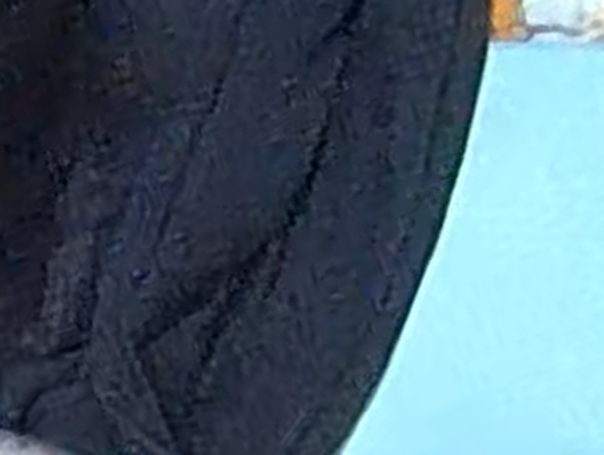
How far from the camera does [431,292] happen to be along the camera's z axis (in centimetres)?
53.8

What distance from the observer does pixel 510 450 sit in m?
0.529

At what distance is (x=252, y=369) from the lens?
0.513 metres

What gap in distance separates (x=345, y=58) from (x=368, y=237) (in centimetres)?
7.3

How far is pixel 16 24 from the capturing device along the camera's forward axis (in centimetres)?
53.6

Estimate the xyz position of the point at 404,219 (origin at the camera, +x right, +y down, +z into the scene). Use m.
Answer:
(0.040, -0.003, 0.539)

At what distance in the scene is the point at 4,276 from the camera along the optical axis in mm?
511

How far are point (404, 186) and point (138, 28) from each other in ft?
0.401

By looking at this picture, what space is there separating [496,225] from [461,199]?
0.059 feet

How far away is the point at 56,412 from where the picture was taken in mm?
497

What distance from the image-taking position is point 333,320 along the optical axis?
20.68 inches

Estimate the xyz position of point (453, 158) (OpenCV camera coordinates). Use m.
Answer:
(0.060, -0.027, 0.547)

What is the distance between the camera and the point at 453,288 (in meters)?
0.542

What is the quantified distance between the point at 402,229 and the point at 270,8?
0.103 metres

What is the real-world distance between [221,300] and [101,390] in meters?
0.057

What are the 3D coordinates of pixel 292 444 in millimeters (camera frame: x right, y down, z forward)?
(-4, 80, 509)

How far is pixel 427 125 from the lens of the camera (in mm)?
547

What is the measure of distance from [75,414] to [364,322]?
11.6cm
